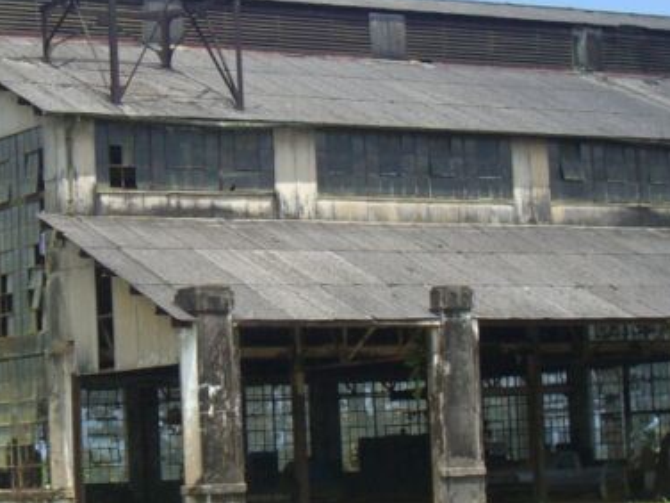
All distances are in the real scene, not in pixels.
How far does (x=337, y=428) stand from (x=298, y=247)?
381 inches

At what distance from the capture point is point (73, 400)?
1349 inches

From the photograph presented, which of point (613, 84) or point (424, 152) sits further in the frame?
point (613, 84)

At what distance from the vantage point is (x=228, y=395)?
1149 inches

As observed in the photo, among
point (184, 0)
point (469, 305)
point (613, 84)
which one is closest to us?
point (469, 305)

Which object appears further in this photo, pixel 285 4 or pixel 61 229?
pixel 285 4

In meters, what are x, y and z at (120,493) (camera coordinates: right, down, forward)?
(-4.12, 4.63, 37.98)

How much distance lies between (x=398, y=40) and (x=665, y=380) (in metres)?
9.86

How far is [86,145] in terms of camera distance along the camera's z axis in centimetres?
3482

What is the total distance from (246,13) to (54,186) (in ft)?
30.4

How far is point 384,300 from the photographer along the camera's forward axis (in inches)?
1264

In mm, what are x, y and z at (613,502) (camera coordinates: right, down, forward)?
(5034, 4529, 36594)

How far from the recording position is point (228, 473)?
2902cm

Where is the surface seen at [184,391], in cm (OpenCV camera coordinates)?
(-224, 208, 2954)

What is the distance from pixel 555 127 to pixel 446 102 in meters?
2.29

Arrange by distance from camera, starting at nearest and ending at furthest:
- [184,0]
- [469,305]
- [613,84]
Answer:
[469,305], [184,0], [613,84]

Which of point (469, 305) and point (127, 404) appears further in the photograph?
point (127, 404)

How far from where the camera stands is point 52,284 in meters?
34.5

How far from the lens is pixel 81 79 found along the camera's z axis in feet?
120

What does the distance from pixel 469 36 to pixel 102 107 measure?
44.5 feet

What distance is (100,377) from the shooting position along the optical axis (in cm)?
3594

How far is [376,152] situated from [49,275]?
750cm

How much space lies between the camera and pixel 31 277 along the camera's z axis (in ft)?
116
